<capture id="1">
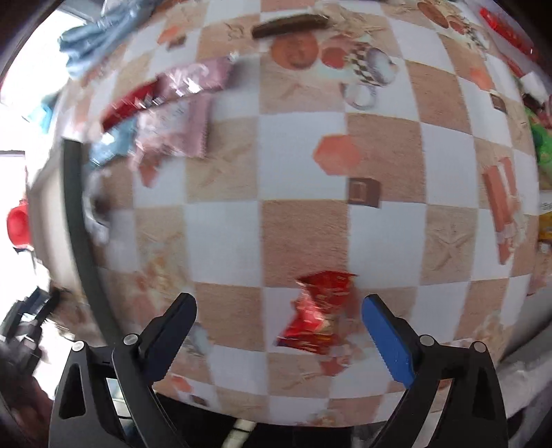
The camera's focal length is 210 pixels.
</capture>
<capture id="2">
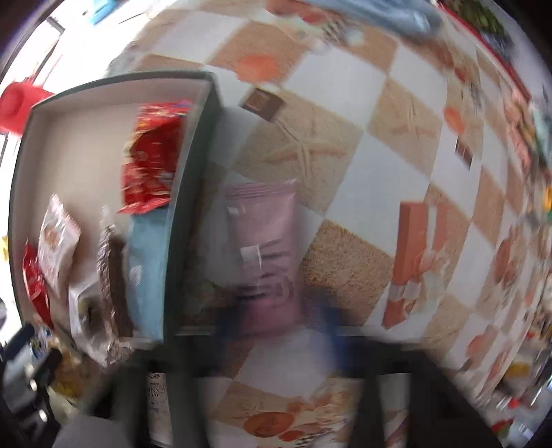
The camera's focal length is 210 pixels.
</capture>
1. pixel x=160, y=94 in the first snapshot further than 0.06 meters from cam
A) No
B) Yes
B
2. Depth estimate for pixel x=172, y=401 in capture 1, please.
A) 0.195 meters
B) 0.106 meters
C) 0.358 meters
A
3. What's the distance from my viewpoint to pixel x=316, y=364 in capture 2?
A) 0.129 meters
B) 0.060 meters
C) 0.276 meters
A
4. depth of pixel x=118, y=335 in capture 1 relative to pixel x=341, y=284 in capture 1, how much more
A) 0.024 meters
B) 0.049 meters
B
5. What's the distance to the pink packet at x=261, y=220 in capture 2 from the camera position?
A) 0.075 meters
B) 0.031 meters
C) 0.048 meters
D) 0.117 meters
D
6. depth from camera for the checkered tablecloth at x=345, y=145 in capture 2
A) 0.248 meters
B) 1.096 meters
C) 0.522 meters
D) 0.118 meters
D
